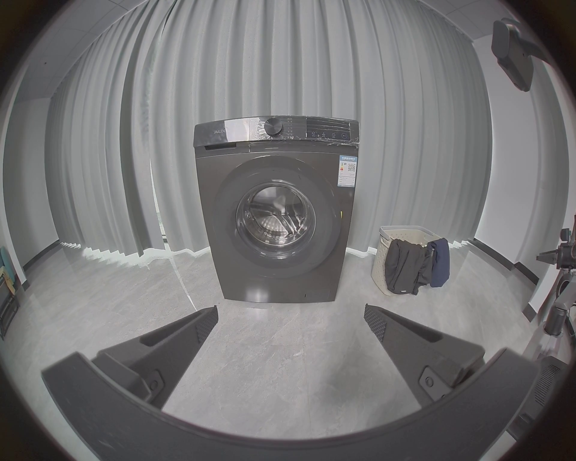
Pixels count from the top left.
Between the dark grey garment @ (405, 266) and the white laundry basket @ (403, 233), the one that lies farther from the camera is the white laundry basket.
The distance from the camera to point (197, 251) minus the distance to the dark grey front-loading washing machine @ (276, 210) comes out to 0.626 m.
Of point (190, 215) and point (238, 266), the one with the larger depth is point (190, 215).
In terms of distance to the camera, between point (307, 208) and point (340, 306) the larger belongs to point (340, 306).
